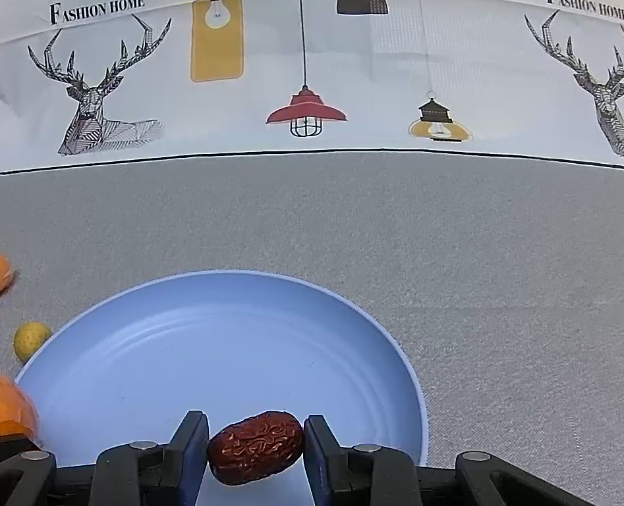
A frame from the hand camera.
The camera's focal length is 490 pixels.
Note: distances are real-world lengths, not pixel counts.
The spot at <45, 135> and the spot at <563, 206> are 560 millimetres apart.
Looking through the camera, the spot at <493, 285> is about 309 millimetres away.
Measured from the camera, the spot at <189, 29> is 532 millimetres away.
